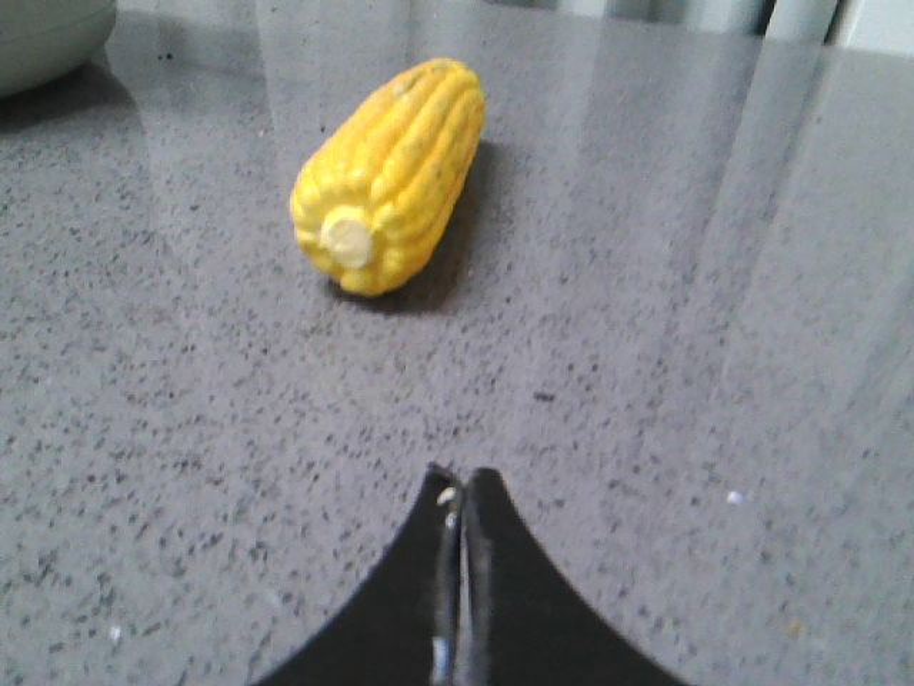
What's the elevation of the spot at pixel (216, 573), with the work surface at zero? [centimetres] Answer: approximately 0.0 centimeters
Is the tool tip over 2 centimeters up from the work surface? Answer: yes
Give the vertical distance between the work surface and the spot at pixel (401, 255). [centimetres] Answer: approximately 2.4 centimeters
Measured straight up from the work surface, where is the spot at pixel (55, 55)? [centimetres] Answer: approximately 2.5 centimeters
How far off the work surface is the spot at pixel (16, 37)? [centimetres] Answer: approximately 3.8 centimeters
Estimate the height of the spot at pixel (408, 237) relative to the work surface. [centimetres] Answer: approximately 3.0 centimeters
